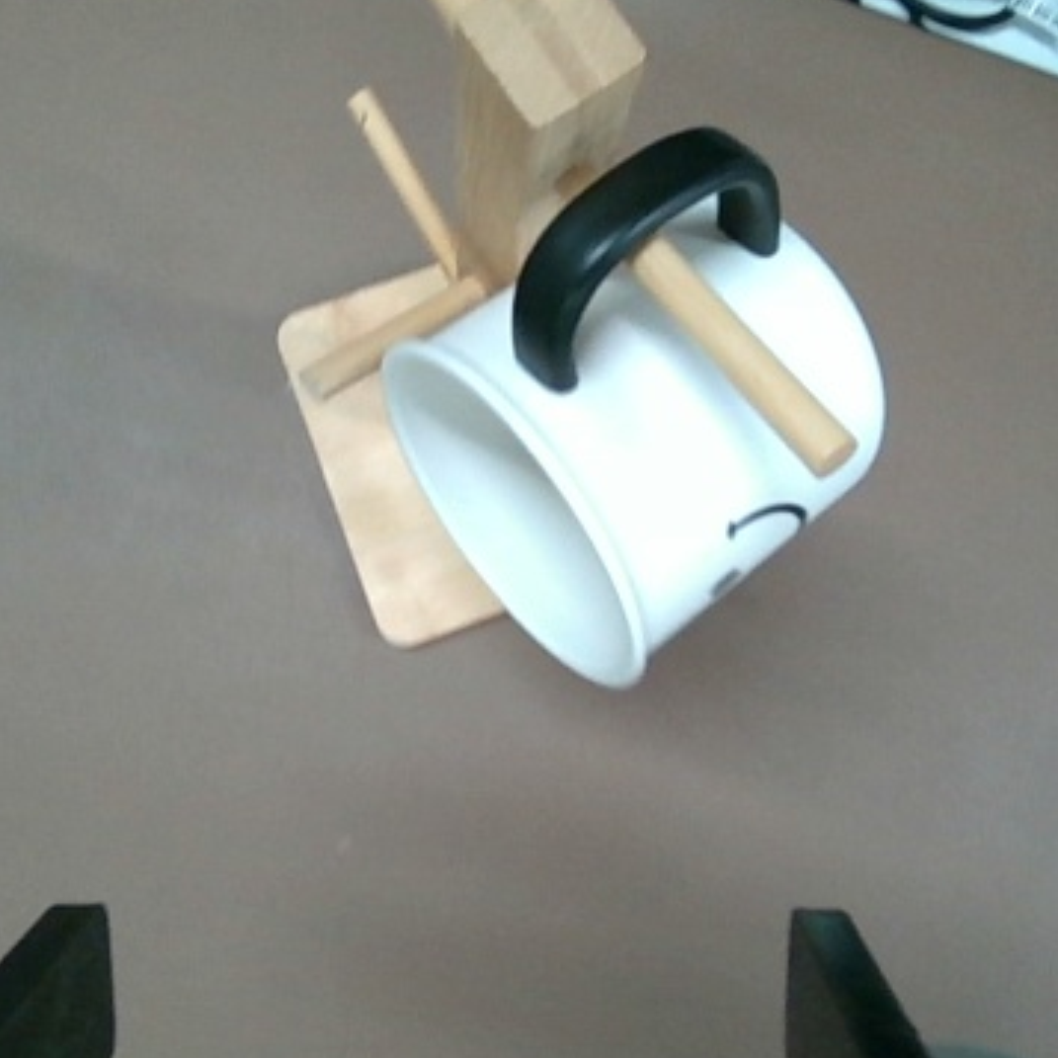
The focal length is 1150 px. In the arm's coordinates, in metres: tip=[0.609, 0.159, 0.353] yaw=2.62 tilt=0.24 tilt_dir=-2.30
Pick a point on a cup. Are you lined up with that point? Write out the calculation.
Cup: at (588, 457)
Where the gripper would land: (462, 791)
Offset right in the picture ≈ 0.027 m
Offset up in the picture ≈ 0.087 m
Picture right, in the arm's axes = (cos(yaw), sin(yaw)) = (cos(2.62), sin(2.62)) = (-0.867, 0.498)
Picture up, in the arm's axes = (-sin(yaw), cos(yaw)) = (-0.498, -0.867)
Move = offset right × picture right + offset up × picture up = 0.027 × (-0.867, 0.498) + 0.087 × (-0.498, -0.867) = (-0.067, -0.062) m
New position = tip + move = (0.609, 0.159) + (-0.067, -0.062) = (0.542, 0.097) m
Length of the move = √((-0.067)² + (-0.062)²) = 0.091 m
Lined up (within 0.02 m)? 0.091 ≥ 0.02, so no
